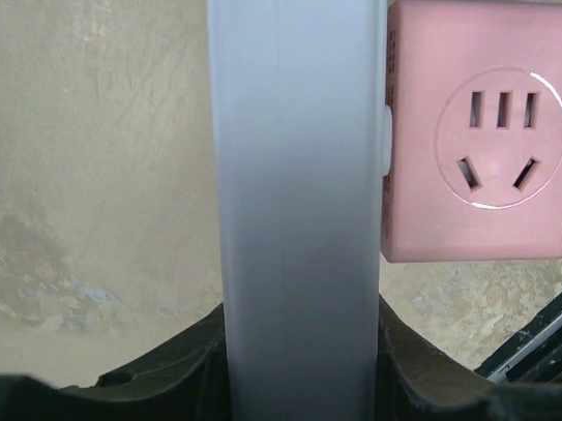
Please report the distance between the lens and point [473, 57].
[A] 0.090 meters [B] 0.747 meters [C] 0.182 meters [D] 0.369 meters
A
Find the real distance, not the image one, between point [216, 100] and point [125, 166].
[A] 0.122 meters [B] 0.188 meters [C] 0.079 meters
B
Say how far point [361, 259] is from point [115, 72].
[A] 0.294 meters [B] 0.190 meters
B
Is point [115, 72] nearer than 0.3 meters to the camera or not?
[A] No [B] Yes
B
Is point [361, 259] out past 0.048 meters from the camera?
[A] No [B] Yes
B
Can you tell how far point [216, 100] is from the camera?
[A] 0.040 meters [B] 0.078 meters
B
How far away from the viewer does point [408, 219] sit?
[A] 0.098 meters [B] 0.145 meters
A
